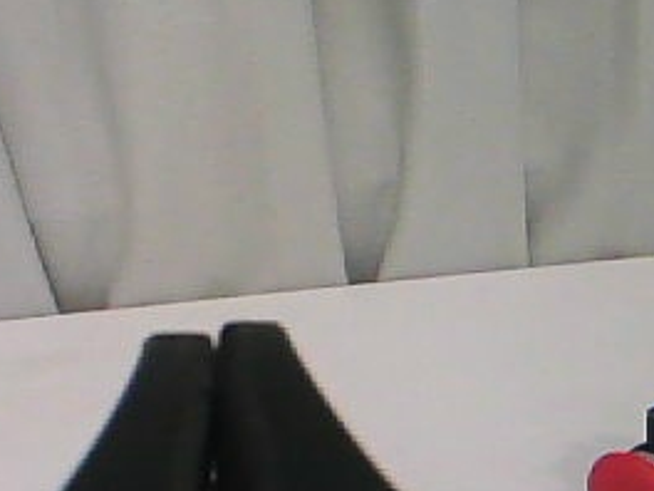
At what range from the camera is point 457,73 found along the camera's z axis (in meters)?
0.64

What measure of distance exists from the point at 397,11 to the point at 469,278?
0.552 feet

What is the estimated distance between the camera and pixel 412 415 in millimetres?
581

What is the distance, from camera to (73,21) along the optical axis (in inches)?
24.28

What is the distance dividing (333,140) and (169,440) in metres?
0.57

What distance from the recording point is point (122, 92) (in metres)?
0.64

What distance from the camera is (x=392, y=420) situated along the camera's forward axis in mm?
578

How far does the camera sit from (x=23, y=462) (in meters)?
0.56

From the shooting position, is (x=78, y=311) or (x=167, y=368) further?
(x=78, y=311)

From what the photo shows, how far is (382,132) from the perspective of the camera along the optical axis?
2.181 ft

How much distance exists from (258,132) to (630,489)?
0.908 feet

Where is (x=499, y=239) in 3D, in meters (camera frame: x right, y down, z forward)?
(0.096, -0.004, 0.689)

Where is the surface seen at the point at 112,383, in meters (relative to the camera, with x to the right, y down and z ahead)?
(-0.110, 0.071, 0.629)

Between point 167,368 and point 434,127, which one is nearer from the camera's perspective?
point 167,368

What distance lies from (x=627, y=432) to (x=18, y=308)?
1.092 ft

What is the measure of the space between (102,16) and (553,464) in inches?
12.15

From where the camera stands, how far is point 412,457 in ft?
1.80

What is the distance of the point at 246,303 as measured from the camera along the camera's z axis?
27.36 inches

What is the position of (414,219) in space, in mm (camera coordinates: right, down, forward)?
(48, -15, 677)

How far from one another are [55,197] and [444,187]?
21.4 cm
